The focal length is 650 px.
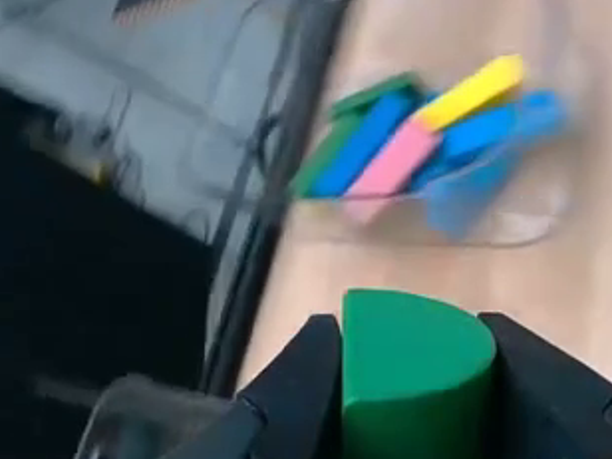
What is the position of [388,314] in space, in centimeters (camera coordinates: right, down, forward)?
(1.3, 1.4, 10.3)

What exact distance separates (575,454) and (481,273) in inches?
13.62

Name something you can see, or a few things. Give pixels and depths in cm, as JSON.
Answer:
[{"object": "green block", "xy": [412, 434], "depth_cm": 8.1}]

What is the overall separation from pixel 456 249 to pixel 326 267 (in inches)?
4.23

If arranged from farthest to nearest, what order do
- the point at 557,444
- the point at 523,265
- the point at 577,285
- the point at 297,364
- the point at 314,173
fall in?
1. the point at 314,173
2. the point at 523,265
3. the point at 577,285
4. the point at 297,364
5. the point at 557,444

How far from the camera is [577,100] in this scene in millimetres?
406

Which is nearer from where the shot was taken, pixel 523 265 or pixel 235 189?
pixel 523 265

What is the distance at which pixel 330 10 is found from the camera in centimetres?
60.2

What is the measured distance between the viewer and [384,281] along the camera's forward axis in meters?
0.44

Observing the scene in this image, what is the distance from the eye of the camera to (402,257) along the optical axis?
1.451 feet

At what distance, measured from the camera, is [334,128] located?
0.50 m

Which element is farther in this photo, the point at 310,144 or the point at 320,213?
the point at 310,144

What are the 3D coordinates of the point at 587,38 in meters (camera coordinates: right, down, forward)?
(0.188, -0.127, 0.422)

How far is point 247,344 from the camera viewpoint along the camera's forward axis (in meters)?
0.50

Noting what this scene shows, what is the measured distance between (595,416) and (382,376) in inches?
1.07

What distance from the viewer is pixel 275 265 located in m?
0.52

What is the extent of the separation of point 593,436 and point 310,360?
0.121ft

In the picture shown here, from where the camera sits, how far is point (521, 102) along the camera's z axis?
0.39 meters
